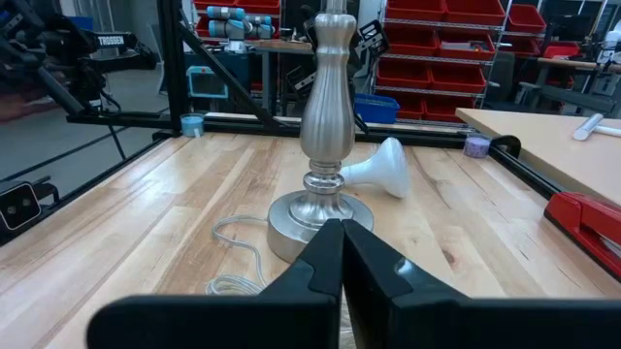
I'd like the distance from the camera to pixel (512, 145). Tell me briefly.
Answer: The distance from the camera to pixel (512, 145) is 61.4 cm.
What's the camera's distance to pixel (318, 175)? Tell me briefly.
Answer: Judging by eye, pixel (318, 175) is 31.2 cm from the camera.
Measured from the camera, is pixel (487, 212) farther than pixel (51, 209)?
Answer: Yes
Guess how far pixel (77, 312) is from the lens. Use a full sentence.
Answer: From where the picture was taken, pixel (77, 312) is about 24.3 cm away.
How far is pixel (512, 145) located from pixel (51, 209)? Tell me briefly.
Answer: The estimated distance from pixel (51, 209) to pixel (512, 145) is 75.1 cm.
I want to know how far pixel (200, 290) is from the camera. Tell me briefly.
Answer: The photo places pixel (200, 290) at a depth of 27.0 cm.
please estimate depth for pixel (291, 208)
Tell me briefly.
Answer: The photo places pixel (291, 208) at a depth of 32.4 cm.
